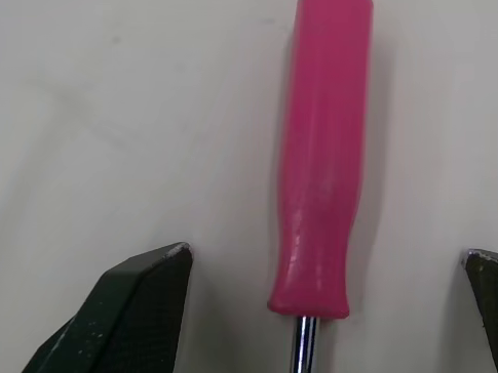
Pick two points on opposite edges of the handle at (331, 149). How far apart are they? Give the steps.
Actual size ≈ 1.9 cm
Opposite edges: (282, 145), (364, 153)
Size in pixels = √((364 - 282)² + (153 - 145)²) = 82 px
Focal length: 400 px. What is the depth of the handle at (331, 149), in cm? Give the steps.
Distance from the camera = focal length × actual size / size in pixels = 400 × 1.9 / 82 = 9.3 cm
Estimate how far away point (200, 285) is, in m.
0.098
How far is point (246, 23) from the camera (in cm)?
11.3
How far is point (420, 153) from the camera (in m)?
0.107
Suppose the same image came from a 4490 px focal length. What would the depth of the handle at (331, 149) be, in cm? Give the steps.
Distance from the camera = focal length × actual size / size in pixels = 4490 × 1.9 / 82 = 104.0 cm
